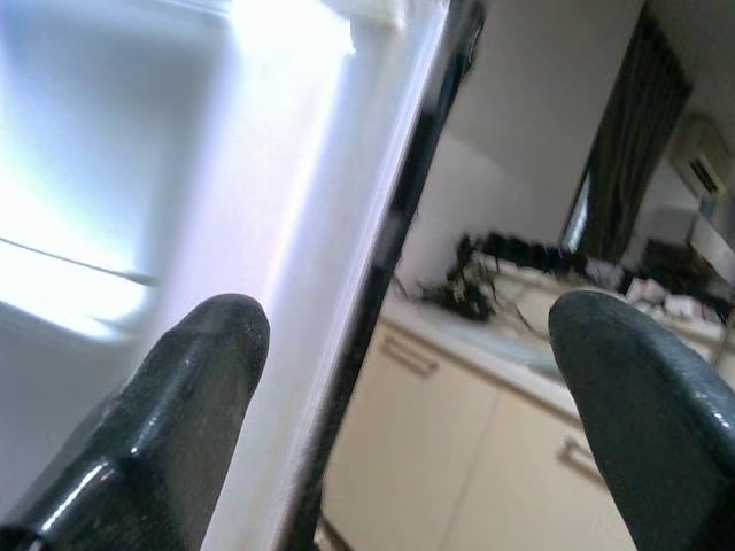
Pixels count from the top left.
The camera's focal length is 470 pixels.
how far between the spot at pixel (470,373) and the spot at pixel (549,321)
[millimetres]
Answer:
Roughly 868 millimetres
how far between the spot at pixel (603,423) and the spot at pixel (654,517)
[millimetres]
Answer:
Roughly 17 millimetres
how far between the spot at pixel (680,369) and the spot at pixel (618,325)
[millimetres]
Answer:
Roughly 14 millimetres
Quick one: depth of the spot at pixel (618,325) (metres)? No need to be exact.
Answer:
Roughly 0.08 metres
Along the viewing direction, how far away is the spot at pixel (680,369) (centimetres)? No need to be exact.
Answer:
Roughly 7 centimetres
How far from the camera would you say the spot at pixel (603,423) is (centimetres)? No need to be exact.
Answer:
Roughly 8 centimetres
